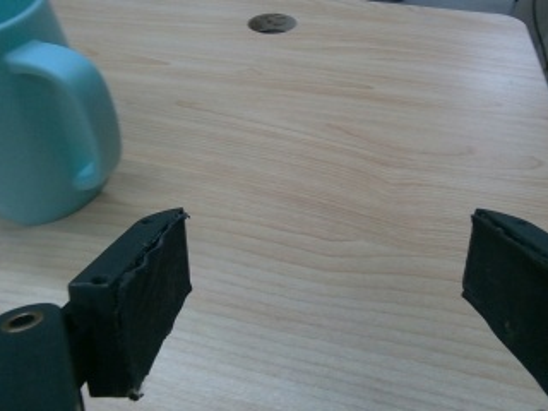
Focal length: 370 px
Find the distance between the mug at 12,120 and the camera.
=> 0.164 m
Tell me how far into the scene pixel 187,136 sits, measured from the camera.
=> 0.259 m
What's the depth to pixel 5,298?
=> 0.182 m
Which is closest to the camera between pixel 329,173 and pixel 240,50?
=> pixel 329,173
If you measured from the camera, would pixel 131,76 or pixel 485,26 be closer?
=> pixel 131,76
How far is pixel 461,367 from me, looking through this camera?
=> 0.150 m
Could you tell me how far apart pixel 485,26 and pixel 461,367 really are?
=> 0.362 m
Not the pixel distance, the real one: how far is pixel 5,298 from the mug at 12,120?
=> 0.084 m
